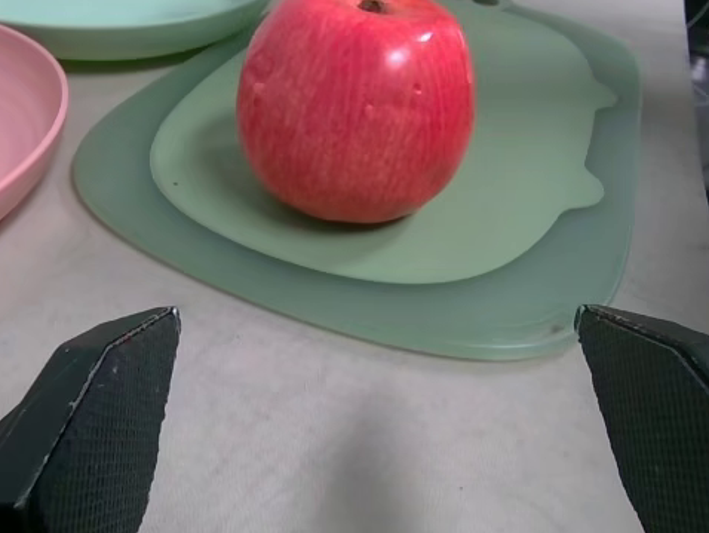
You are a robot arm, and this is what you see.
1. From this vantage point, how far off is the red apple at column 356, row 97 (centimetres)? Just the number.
16.0
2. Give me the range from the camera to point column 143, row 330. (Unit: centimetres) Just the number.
8.6
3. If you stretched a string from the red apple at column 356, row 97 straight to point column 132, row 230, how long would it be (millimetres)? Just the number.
85
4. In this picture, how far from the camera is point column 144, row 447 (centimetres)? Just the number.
8.4
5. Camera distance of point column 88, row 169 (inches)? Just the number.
8.3
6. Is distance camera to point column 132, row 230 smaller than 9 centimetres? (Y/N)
N.
